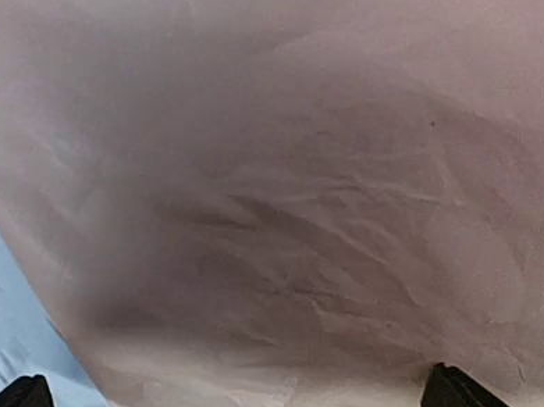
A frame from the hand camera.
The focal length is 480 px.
The z-distance from the camera to pixel (259, 149) is 8 cm.
Pixel (310, 378) appears at a camera distance of 10 cm.
Straight-line distance, pixel (437, 300) to pixel (259, 149): 5 cm.
As far as I can tell, pixel (182, 402) is 10 cm from the camera.
Measured from the camera, pixel (219, 136) is 8 cm away.
The z-distance from the camera to pixel (269, 132) is 8 cm.
Pixel (437, 300) lies at roughly 9 cm from the camera.
